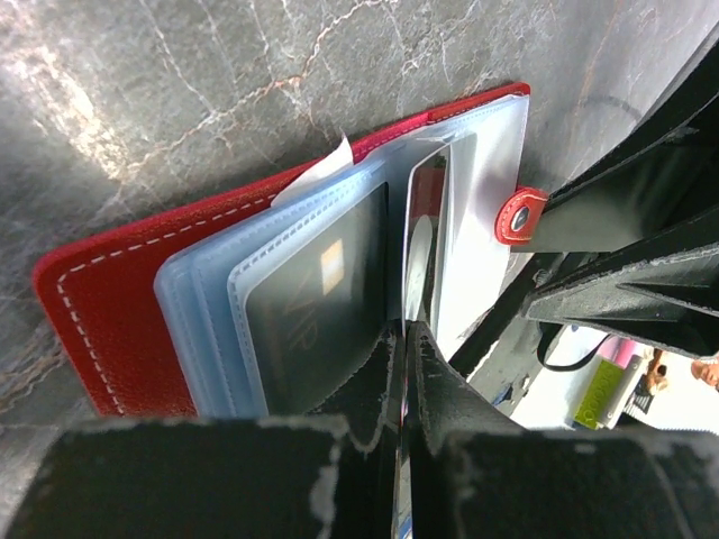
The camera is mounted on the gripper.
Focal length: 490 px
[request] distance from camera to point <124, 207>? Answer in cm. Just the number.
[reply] 8.8
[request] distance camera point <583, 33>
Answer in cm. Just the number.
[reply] 19.5
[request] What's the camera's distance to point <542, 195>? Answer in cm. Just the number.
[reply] 18.3
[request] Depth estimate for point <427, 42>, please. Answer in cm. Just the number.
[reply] 12.7
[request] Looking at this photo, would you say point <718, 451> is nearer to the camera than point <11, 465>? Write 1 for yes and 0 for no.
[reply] 1
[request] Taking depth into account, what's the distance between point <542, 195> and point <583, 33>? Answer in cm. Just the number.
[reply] 7.5
